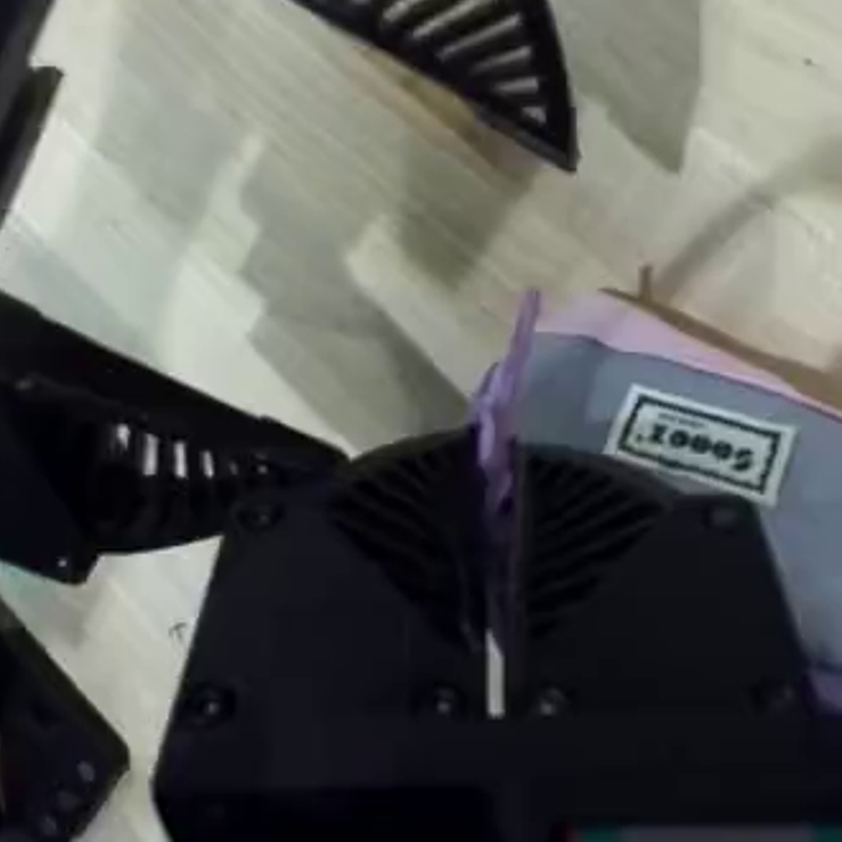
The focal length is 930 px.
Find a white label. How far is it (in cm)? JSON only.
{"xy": [705, 445], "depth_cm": 20.8}
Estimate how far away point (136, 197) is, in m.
0.34
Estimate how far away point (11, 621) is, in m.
0.40
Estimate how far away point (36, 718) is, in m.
0.40
